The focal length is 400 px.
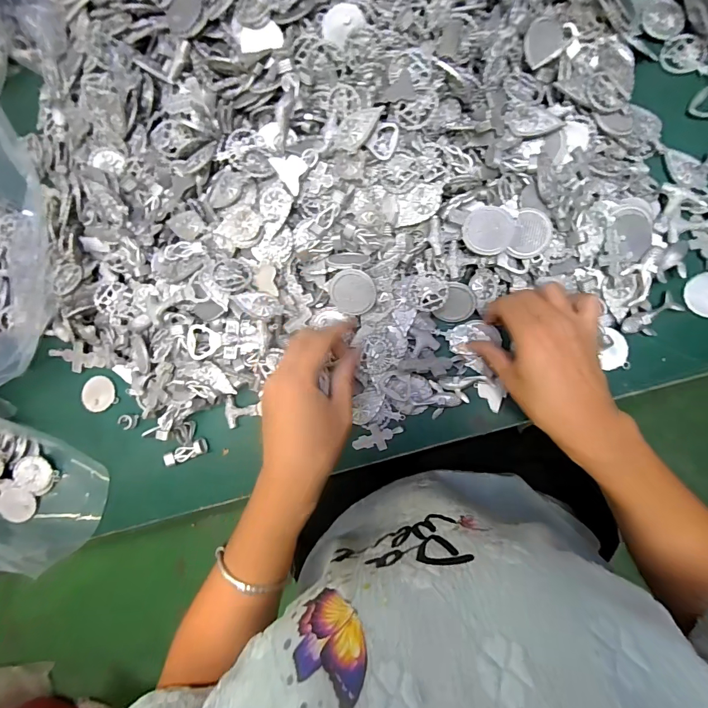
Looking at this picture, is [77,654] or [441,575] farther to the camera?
[77,654]

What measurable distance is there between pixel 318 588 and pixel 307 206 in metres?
0.295

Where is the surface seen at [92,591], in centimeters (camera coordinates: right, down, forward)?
(-79.1, 71.8, 119.7)

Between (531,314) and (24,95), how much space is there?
603mm

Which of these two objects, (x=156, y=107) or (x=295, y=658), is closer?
(x=295, y=658)

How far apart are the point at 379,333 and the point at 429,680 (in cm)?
23.9

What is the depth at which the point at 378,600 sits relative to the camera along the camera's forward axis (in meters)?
0.204

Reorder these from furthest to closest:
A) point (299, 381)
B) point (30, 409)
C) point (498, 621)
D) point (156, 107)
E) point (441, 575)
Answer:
point (30, 409), point (156, 107), point (299, 381), point (441, 575), point (498, 621)

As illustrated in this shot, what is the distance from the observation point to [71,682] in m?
1.182

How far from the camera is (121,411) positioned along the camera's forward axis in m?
0.416

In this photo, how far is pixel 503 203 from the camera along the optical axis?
32.4 centimetres

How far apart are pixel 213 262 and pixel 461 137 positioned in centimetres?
23.7

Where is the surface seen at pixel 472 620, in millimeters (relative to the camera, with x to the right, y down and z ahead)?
(55, 124, 184)

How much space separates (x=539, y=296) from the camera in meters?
0.305

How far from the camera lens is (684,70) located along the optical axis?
0.350 m

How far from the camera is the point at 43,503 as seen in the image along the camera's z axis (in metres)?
0.425

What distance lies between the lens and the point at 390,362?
347mm

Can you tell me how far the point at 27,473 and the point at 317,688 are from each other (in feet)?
1.323

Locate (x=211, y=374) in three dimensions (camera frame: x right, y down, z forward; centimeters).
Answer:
(-13.5, 2.0, 37.6)

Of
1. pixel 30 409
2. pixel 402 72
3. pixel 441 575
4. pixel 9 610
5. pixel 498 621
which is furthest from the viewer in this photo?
pixel 9 610

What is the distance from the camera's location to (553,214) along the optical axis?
33.0 centimetres

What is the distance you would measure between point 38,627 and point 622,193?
1720 millimetres

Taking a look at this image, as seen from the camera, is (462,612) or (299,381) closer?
(462,612)
